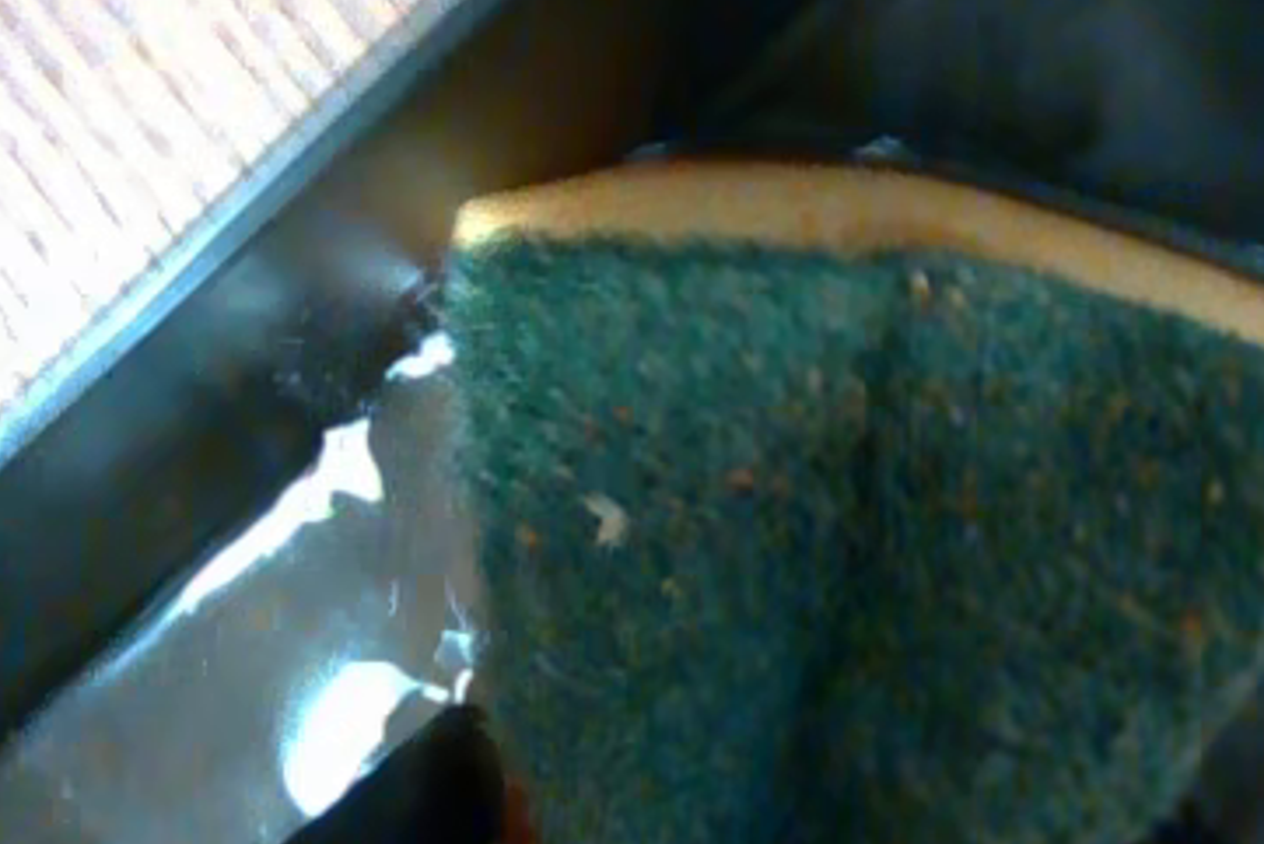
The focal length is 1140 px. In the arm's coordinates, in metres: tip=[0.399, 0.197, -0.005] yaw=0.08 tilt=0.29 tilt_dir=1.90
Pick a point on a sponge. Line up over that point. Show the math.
Sponge: at (905, 439)
Where the gripper would land: (751, 768)
Error right in the image: about 0.010 m
Error up in the image: about 0.035 m
Image right, in the arm's axes = (cos(yaw), sin(yaw)) = (cos(0.08), sin(0.08)) = (0.997, 0.080)
Image up, in the arm's axes = (-sin(yaw), cos(yaw)) = (-0.080, 0.997)
Move = error right * image right + error up * image up = 0.010 * (0.997, 0.080) + 0.035 * (-0.080, 0.997) = (0.007, 0.036) m
New position = tip + move = (0.399, 0.197) + (0.007, 0.036) = (0.406, 0.233) m
Length of the move = sqrt(0.007^2 + 0.036^2) = 0.037 m
Already lined up (within 0.02 m)? 0.037 >= 0.02, so no
